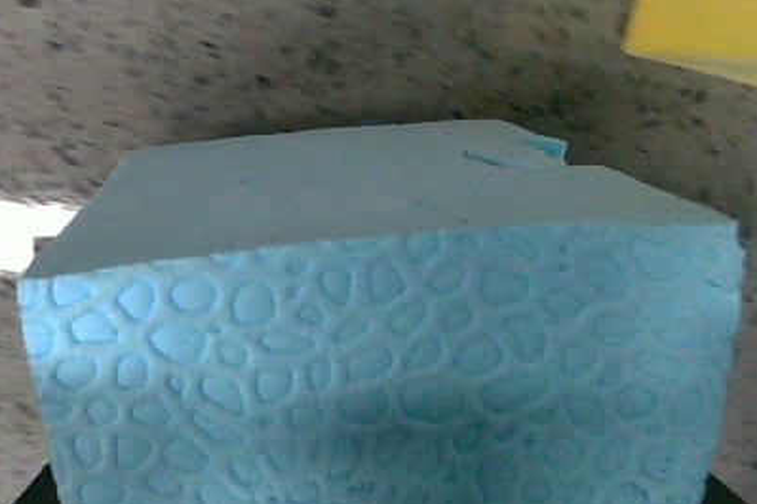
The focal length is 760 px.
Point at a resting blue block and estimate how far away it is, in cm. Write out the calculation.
Location: (373, 379)
Endpoints: (35, 379), (725, 379)
Apparent size = 725 - 35 = 690 px
True size ≈ 5.7 cm
Depth = focal length · true size / apparent size = 760 · 5.7 / 690 = 6.3 cm
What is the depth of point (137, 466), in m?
0.06
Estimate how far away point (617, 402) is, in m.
0.06
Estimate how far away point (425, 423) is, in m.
0.06
